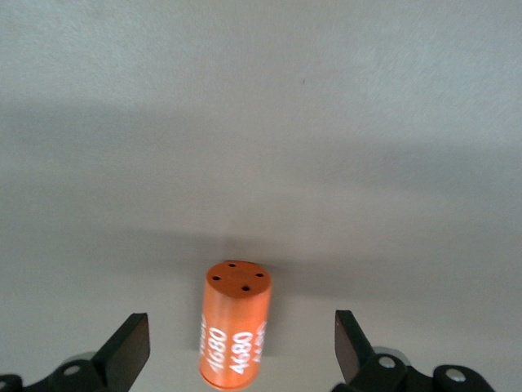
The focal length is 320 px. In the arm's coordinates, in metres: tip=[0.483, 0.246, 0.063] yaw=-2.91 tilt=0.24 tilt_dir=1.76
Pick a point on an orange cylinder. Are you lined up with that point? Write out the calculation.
Orange cylinder: pixel (238, 286)
Spot straight below the gripper: (250, 252)
Offset right in the image ≈ -0.006 m
Offset up in the image ≈ -0.010 m
Image right, in the arm's axes = (cos(yaw), sin(yaw)) = (cos(-2.91), sin(-2.91)) = (-0.973, -0.230)
Image up, in the arm's axes = (-sin(yaw), cos(yaw)) = (0.230, -0.973)
Move = offset right × image right + offset up × image up = -0.006 × (-0.973, -0.230) + (-0.010) × (0.230, -0.973) = (0.004, 0.011) m
New position = tip + move = (0.483, 0.246) + (0.004, 0.011) = (0.487, 0.257) m
Length of the move = √(0.004² + 0.011²) = 0.012 m
Lined up (within 0.02 m)? 0.012 < 0.02, so yes
